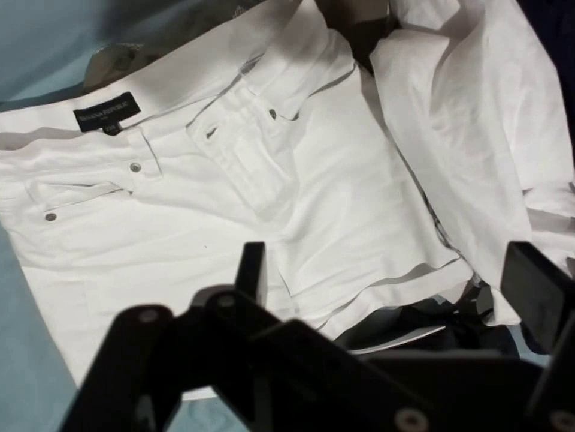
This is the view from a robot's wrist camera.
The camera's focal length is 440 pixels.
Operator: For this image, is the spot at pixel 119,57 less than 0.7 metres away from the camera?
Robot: yes
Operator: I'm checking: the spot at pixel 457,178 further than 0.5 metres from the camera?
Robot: no
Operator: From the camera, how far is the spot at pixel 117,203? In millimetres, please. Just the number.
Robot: 450
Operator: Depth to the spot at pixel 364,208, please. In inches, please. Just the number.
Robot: 18.8
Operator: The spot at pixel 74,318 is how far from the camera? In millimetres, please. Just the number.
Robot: 505
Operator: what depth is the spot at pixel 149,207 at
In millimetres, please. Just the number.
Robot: 457
